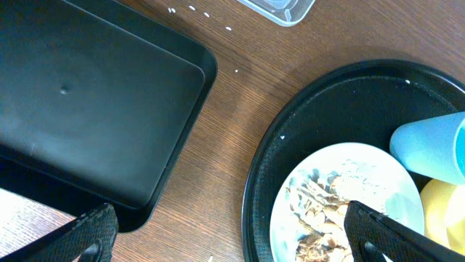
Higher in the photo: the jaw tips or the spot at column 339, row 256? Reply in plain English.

In the photo, the jaw tips appear higher than the spot at column 339, row 256.

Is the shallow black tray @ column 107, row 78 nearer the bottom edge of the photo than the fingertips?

No.

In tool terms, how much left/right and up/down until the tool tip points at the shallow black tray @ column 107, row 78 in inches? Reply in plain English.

Jog 5.2 inches to the left and 0.5 inches up.

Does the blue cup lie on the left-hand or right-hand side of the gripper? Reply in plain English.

Easy: right.

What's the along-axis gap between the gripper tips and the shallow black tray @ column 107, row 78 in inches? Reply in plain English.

Roughly 6.8 inches ahead of the tips.

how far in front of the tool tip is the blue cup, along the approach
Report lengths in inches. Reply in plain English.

That'd be 5.4 inches.

